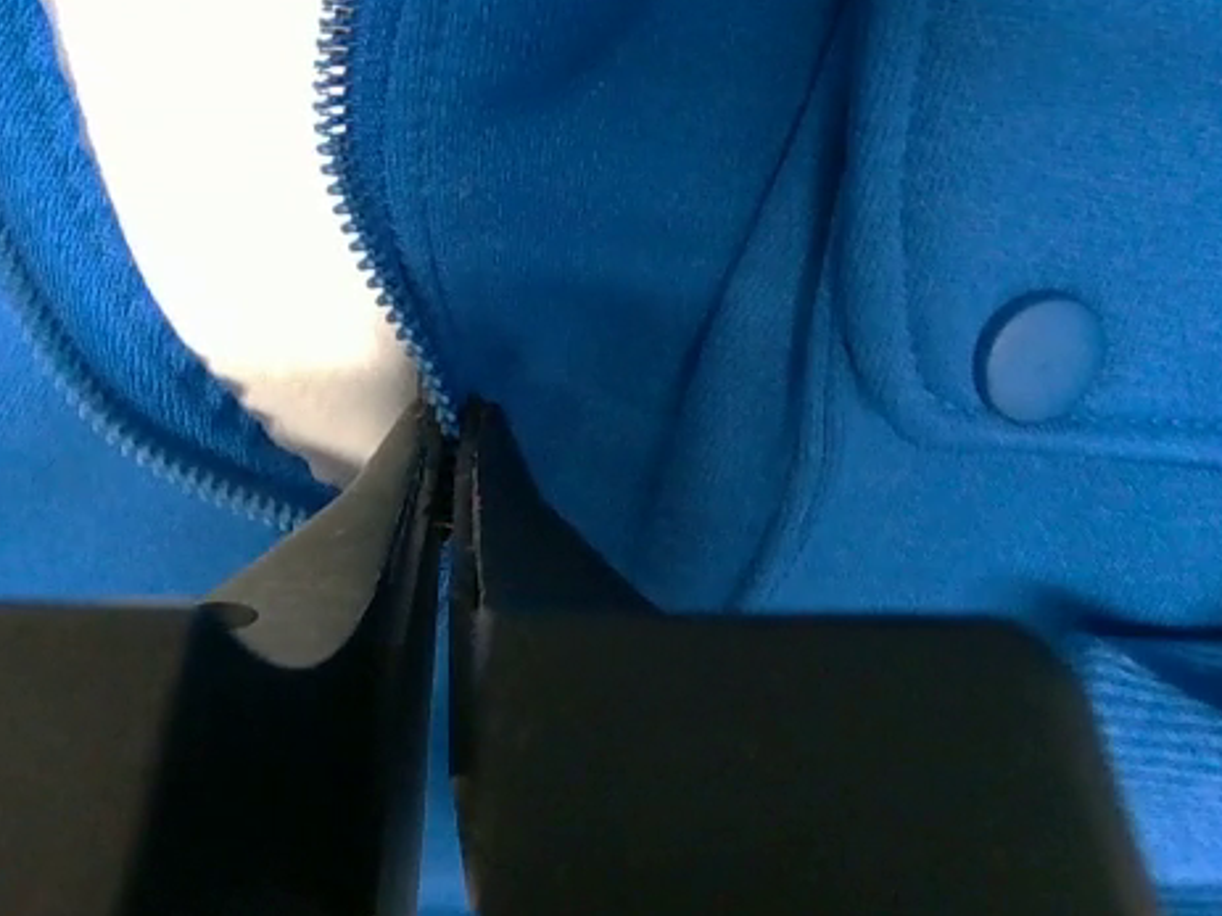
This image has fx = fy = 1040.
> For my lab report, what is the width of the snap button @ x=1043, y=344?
That'd be about 1.5 centimetres.
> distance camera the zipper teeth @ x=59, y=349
Depth: 14.0 centimetres.
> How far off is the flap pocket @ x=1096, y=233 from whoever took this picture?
Approximately 12.1 centimetres.
